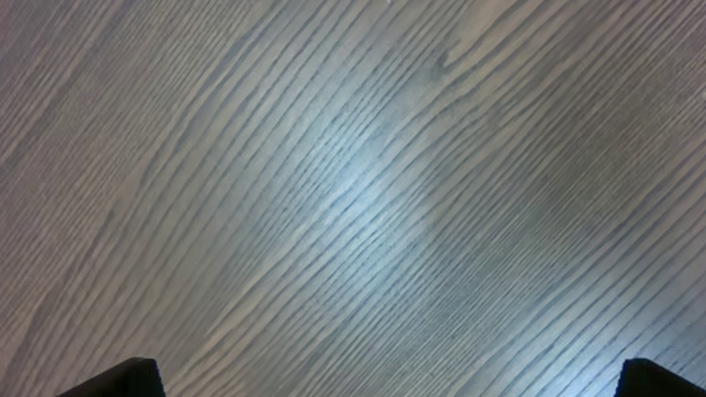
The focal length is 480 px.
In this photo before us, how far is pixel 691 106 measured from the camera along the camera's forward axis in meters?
0.302

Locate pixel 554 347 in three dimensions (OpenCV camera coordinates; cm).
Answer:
(14.5, 10.7, 33.2)

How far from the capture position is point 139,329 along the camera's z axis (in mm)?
389

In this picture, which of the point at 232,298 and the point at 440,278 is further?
the point at 232,298

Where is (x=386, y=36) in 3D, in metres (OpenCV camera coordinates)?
(0.023, -0.112, 0.333)

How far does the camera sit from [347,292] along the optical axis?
1.167 feet

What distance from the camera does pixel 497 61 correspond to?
32.1 centimetres

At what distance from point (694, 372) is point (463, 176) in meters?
0.214

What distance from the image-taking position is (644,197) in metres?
0.312

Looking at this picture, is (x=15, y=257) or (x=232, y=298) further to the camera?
(x=15, y=257)

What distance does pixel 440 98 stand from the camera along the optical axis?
330 mm

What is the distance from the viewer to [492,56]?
0.322 metres

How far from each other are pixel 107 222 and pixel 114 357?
11.2cm

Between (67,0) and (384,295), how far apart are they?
32.3cm

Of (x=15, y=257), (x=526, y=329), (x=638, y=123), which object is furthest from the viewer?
(x=15, y=257)

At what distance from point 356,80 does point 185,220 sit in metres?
0.168

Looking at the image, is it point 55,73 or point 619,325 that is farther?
point 55,73

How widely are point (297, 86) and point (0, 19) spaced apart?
0.783 ft

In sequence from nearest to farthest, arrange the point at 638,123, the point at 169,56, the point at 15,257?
1. the point at 638,123
2. the point at 169,56
3. the point at 15,257

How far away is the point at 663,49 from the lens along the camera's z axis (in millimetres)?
302

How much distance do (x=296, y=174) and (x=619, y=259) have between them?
0.773ft

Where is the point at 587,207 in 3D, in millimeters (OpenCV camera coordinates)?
(161, 6, 320)

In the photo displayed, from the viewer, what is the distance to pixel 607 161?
0.314 meters
